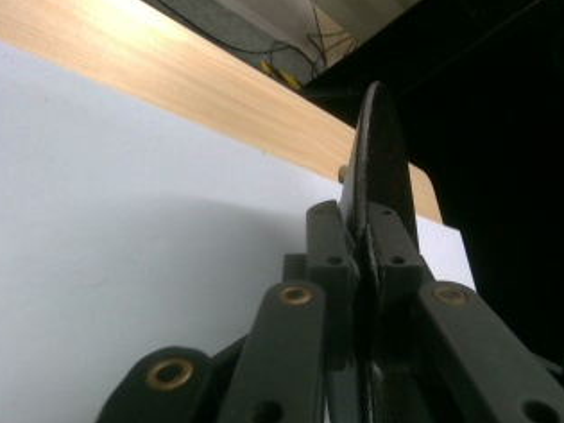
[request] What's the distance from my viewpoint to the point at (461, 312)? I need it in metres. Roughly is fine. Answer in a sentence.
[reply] The z-distance from the camera to the point at (461, 312) is 0.06 m.
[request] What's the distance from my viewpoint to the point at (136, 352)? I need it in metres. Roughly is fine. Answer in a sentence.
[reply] The z-distance from the camera to the point at (136, 352) is 0.18 m.
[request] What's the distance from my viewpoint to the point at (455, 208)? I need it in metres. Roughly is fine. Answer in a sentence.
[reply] The z-distance from the camera to the point at (455, 208) is 1.17 m.
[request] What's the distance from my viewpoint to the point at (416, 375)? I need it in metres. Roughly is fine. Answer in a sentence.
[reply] The z-distance from the camera to the point at (416, 375) is 0.08 m.
